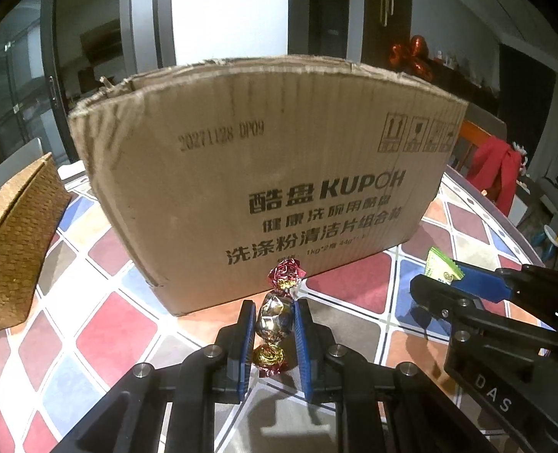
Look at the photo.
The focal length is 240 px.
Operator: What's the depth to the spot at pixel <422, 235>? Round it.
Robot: about 0.23 m
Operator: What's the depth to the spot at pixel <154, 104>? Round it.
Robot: about 0.06 m
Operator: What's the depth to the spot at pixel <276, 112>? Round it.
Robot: about 0.08 m
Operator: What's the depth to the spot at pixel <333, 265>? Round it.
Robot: about 0.19 m
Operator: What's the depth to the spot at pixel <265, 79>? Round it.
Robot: about 0.07 m
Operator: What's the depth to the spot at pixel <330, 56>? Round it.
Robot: about 2.36 m
